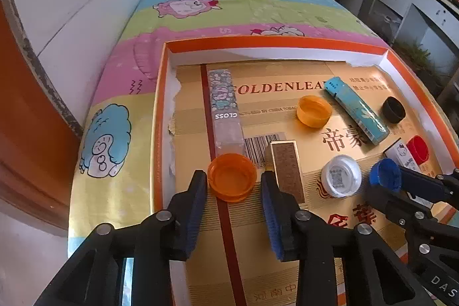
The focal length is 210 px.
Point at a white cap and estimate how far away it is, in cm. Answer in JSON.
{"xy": [340, 176], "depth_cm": 12.8}
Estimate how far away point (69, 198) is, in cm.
13.9
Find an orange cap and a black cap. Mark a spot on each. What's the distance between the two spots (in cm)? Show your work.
Orange cap: pixel (232, 182), depth ≈ 12.3 cm
Black cap: pixel (394, 110), depth ≈ 17.7 cm
Difference in the image plane ≈ 18.4 cm
Depth difference = 17.7 - 12.3 = 5.4 cm
Distance = sqrt(difference in the image plane^2 + depth difference^2) = sqrt(18.4^2 + 5.4^2) = 19.2 cm
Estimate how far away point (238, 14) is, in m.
0.303
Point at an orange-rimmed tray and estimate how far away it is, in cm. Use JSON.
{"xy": [272, 41], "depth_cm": 20.2}
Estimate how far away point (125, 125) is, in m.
0.159
